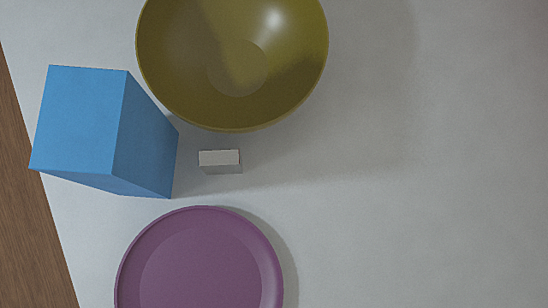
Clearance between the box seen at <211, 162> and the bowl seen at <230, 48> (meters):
0.020
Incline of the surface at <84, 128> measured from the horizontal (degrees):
0
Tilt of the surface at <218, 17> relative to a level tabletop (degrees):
36
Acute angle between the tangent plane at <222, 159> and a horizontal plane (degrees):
1
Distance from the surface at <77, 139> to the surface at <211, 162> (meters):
0.188
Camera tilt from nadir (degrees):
12
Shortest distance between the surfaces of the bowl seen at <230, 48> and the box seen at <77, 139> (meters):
0.008
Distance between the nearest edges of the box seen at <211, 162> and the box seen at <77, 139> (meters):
0.045
